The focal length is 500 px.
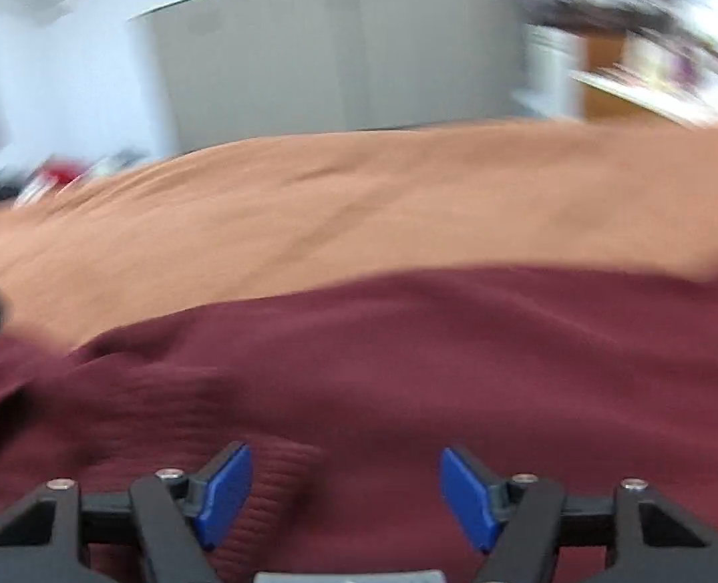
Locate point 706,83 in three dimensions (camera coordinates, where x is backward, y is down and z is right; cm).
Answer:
(-109.9, -62.4, 99.3)

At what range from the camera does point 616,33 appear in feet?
4.42

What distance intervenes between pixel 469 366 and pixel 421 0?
2949 millimetres

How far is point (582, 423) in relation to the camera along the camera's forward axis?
0.23 m

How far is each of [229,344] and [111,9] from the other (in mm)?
3492

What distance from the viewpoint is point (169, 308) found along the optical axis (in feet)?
1.36

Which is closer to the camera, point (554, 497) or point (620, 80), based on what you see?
point (554, 497)

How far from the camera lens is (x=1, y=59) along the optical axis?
2.27 metres

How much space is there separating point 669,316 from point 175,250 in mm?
465

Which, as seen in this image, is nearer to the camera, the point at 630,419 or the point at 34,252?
the point at 630,419

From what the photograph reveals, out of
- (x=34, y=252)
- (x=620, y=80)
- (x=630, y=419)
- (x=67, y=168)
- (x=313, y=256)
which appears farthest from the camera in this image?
(x=67, y=168)

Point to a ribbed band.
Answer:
[283,486]

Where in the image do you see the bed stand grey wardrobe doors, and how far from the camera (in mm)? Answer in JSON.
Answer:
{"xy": [343, 52], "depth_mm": 2821}

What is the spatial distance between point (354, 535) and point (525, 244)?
0.30m

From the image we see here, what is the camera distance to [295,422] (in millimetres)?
258

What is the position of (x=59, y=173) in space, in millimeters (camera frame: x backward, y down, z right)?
(-2366, -687, -1640)

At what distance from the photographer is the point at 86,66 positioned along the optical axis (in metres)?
2.90

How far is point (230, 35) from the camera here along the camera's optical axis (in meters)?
2.80

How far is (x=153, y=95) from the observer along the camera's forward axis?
302.4 centimetres
